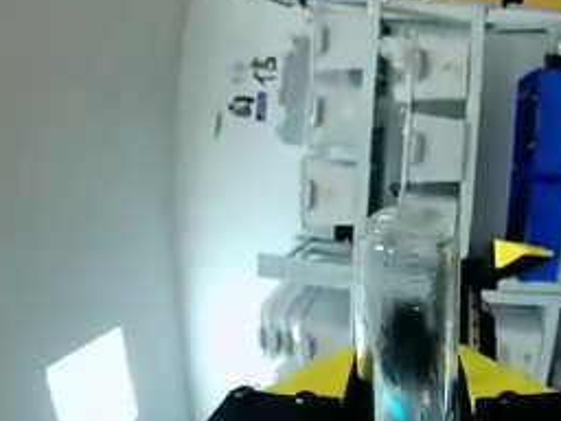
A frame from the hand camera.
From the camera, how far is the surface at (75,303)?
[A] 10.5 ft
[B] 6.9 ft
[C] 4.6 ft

B

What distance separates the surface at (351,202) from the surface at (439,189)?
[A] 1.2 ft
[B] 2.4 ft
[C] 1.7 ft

A

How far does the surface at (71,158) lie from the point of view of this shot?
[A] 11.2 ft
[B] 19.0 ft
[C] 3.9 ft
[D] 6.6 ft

D

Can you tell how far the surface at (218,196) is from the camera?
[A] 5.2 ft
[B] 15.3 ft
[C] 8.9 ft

C

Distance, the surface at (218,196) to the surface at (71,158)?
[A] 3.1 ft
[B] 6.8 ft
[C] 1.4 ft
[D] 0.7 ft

A

